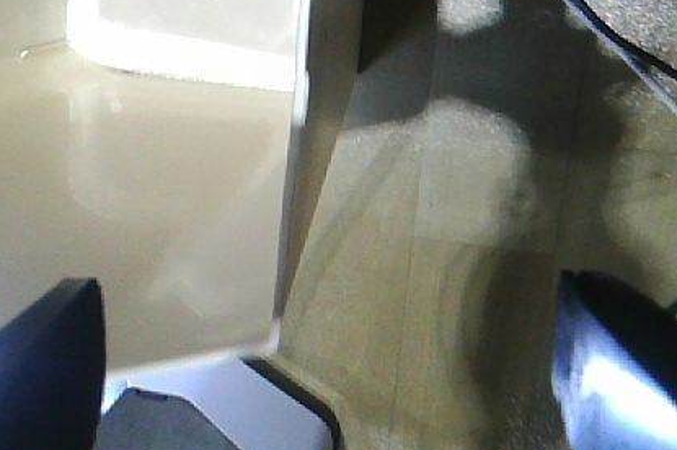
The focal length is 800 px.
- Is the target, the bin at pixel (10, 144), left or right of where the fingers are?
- Left.
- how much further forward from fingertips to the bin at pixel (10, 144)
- 0.355 meters.
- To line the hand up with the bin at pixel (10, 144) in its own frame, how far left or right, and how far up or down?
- Left: 0.197 meters; down: 0.111 meters.
